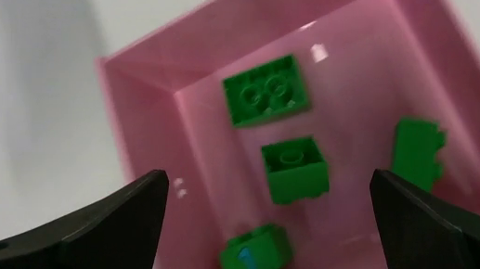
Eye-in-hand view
<question>Is the narrow pink bin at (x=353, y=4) inside 7 centimetres of the manipulator's finger tips? Write 1 for yes and 0 for no.</question>
<answer>0</answer>
